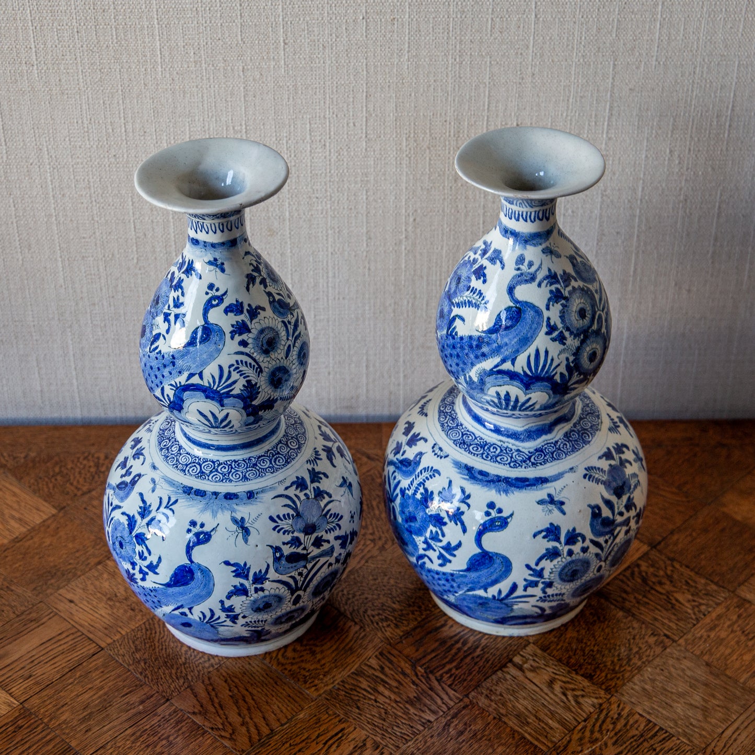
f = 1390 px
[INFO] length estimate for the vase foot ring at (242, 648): 97 millimeters
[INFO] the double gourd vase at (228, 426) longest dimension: 336 millimeters
